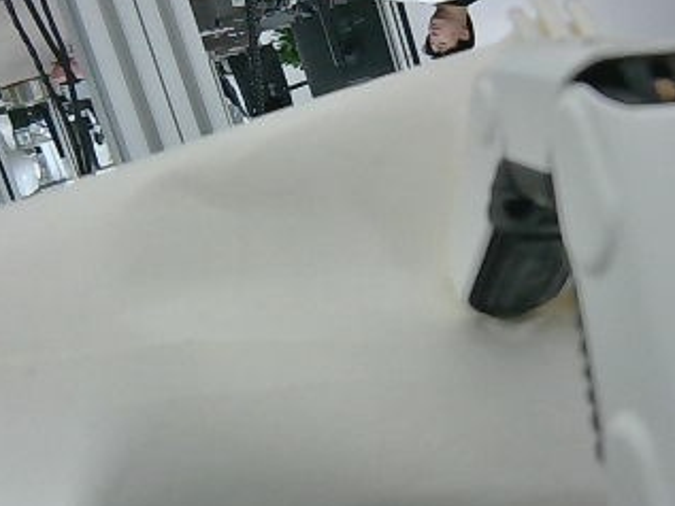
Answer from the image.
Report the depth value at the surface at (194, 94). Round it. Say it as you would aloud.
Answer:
Fifty-three centimetres.
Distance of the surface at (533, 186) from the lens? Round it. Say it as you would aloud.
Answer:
Ten centimetres.
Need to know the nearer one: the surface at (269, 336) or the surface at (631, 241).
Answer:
The surface at (631, 241).
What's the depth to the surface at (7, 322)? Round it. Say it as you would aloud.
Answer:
Fifteen centimetres.
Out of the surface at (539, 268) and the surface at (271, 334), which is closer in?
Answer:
The surface at (539, 268).
